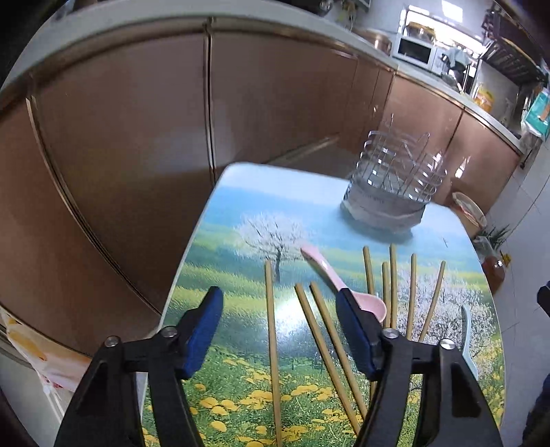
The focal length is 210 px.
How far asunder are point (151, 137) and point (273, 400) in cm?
36.8

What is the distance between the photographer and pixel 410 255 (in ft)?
1.05

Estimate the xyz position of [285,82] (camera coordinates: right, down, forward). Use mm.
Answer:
(14, -328, 371)

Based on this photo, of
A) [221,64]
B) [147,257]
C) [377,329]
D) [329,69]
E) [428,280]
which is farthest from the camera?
[329,69]

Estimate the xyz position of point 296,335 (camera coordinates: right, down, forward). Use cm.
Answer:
(2.1, 11.5, 22.4)

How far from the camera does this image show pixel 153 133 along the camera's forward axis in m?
0.24

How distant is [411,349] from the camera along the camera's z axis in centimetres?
6.1

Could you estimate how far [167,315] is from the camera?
0.711ft

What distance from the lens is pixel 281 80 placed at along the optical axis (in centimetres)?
36.0

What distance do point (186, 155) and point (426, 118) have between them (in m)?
1.24

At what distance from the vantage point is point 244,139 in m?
0.40

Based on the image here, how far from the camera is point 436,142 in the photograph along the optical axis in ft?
2.90

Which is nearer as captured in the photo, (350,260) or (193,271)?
(193,271)

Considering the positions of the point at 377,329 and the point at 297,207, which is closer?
the point at 377,329

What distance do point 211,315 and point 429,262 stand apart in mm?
376

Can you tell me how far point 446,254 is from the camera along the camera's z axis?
328 mm

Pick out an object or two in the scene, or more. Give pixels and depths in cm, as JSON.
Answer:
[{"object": "pink spoon", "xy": [371, 305], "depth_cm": 23.5}, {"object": "single chopstick", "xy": [272, 344], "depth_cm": 21.4}, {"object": "desk", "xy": [223, 220], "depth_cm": 32.2}]

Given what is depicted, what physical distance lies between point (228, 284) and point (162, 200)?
0.20 meters
